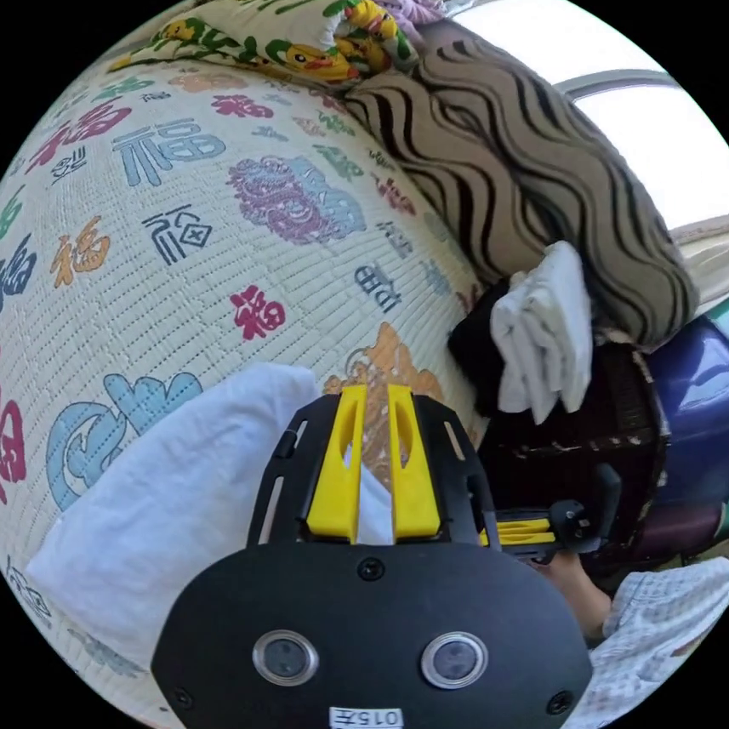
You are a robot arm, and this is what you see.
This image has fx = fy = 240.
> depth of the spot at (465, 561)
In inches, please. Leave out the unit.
1.6
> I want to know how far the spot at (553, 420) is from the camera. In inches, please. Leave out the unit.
13.0
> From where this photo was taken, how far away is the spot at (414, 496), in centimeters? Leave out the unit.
6.5
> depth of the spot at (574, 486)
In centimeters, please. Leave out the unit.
30.1
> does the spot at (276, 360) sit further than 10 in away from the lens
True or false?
false
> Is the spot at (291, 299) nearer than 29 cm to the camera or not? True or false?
true
